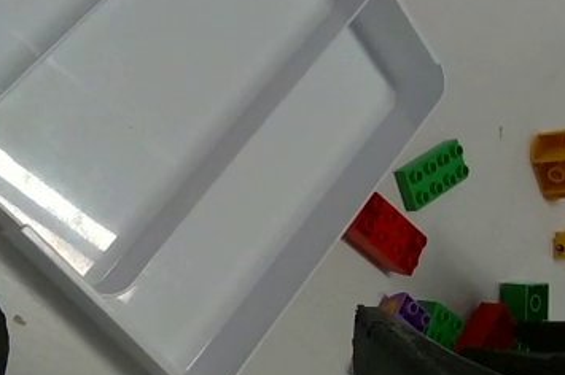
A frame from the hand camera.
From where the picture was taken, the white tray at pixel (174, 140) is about 0.354 metres away.
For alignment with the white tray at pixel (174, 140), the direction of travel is left.
